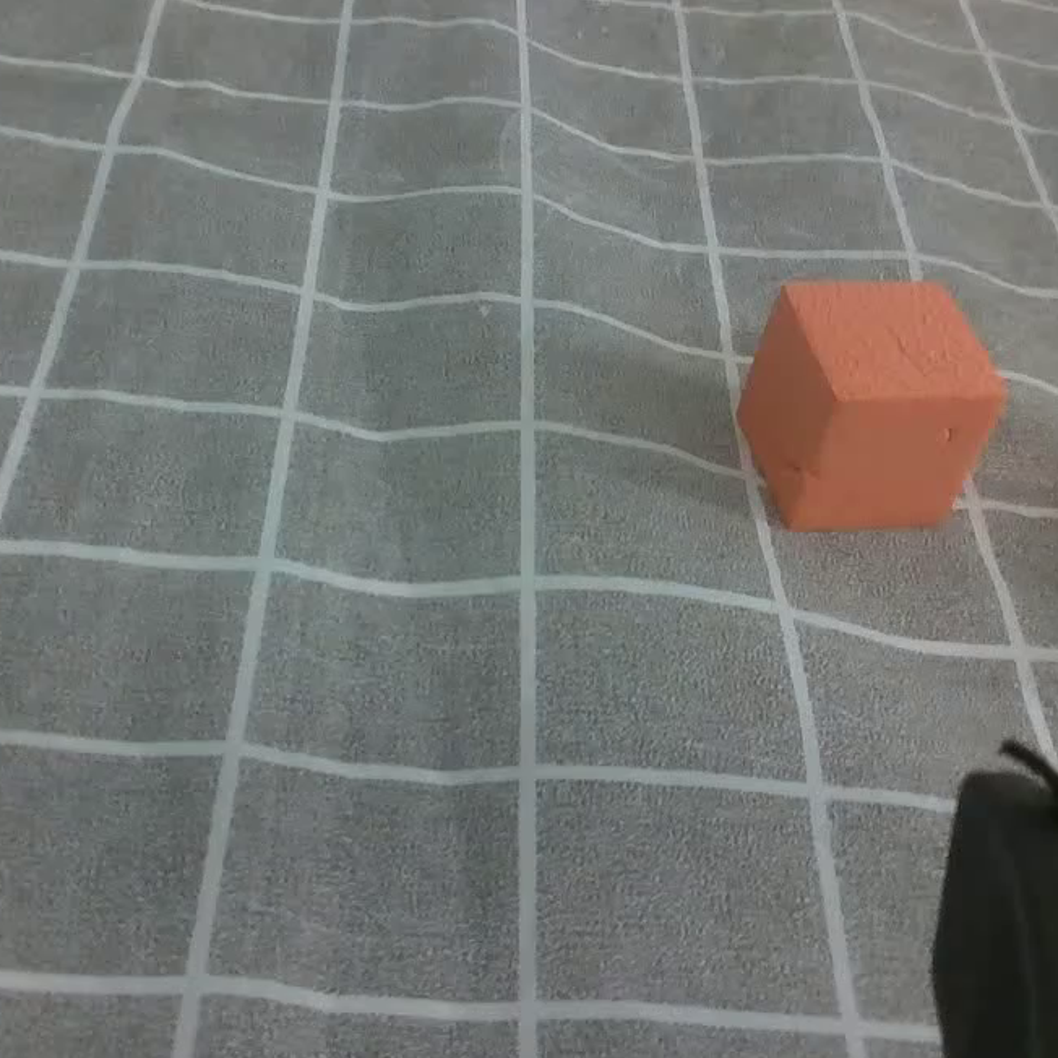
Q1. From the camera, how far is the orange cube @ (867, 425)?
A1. 26.8 cm

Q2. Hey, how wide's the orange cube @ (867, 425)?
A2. 5.2 cm

